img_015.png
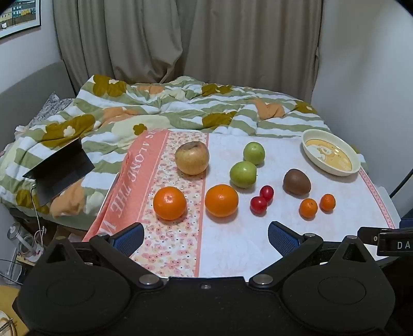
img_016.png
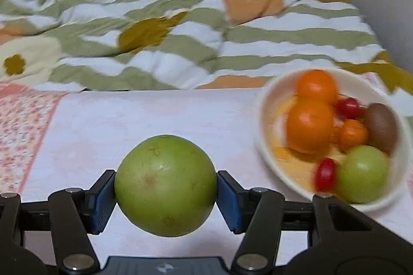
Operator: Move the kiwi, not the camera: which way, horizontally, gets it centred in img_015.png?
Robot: left
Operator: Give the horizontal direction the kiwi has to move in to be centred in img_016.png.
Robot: left
